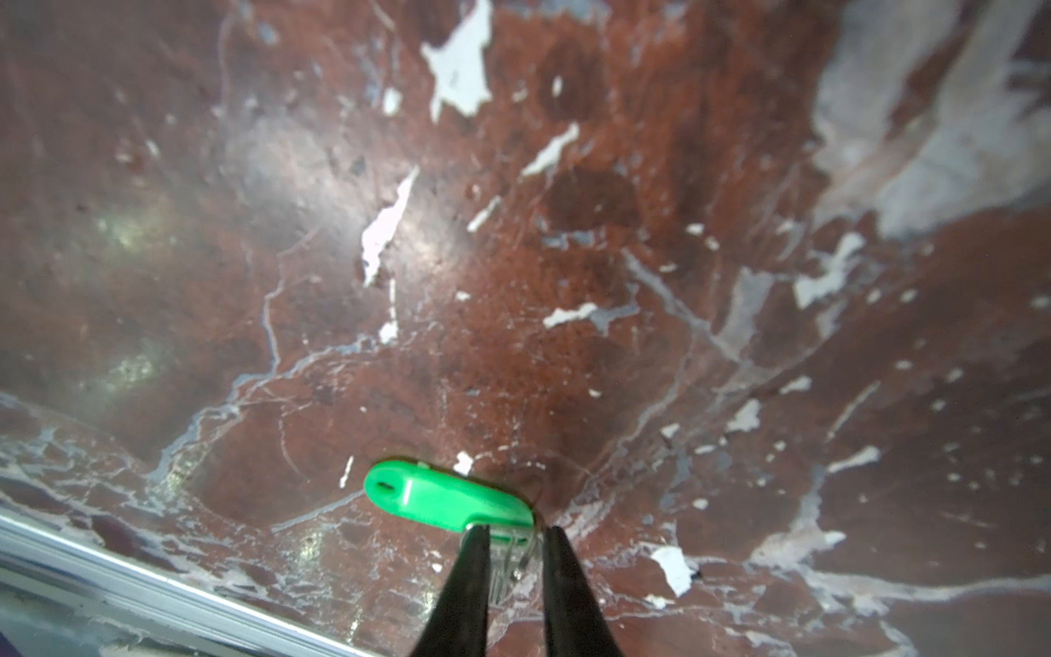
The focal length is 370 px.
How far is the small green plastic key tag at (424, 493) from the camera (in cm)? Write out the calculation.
Physical size ≈ 4.8 cm
Opposite edges: (366, 476), (532, 525)
Apparent size = √((532 - 366)² + (525 - 476)²) = 173 px
Distance from the camera = focal length × physical size / apparent size = 370 × 4.8 / 173 = 10.3 cm
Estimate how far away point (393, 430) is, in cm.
9.4
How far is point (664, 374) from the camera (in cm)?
7.6
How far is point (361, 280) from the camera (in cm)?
7.2
